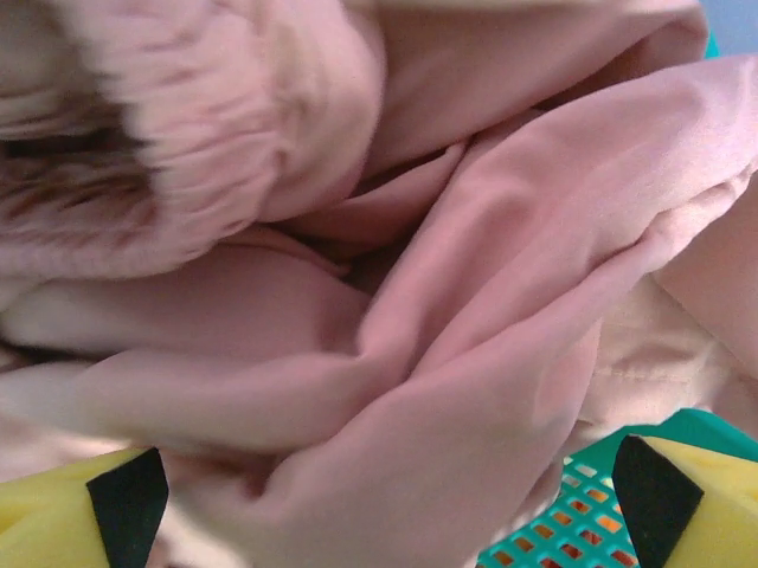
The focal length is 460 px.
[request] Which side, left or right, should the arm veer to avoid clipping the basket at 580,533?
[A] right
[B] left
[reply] B
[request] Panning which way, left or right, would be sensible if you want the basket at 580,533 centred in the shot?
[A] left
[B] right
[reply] B
